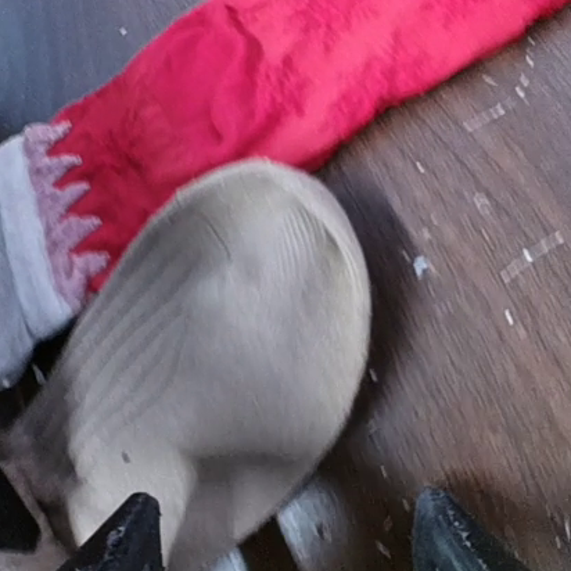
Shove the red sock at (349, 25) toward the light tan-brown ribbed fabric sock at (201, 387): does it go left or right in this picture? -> left
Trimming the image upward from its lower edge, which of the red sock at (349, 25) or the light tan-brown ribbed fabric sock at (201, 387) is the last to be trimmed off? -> the red sock
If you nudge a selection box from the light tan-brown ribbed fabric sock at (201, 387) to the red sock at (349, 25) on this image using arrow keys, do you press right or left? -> right
